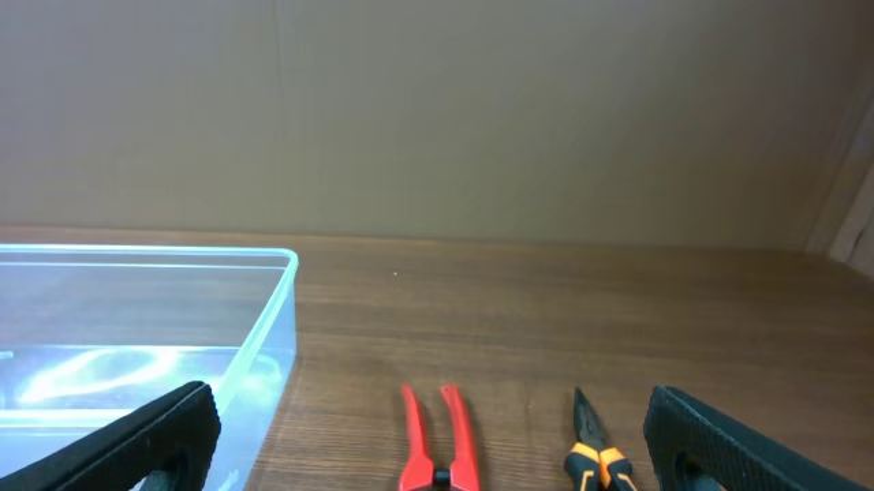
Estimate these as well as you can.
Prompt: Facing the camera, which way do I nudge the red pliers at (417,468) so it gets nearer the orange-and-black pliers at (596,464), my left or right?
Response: left

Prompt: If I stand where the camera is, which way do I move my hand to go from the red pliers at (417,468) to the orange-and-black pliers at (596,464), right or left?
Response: right

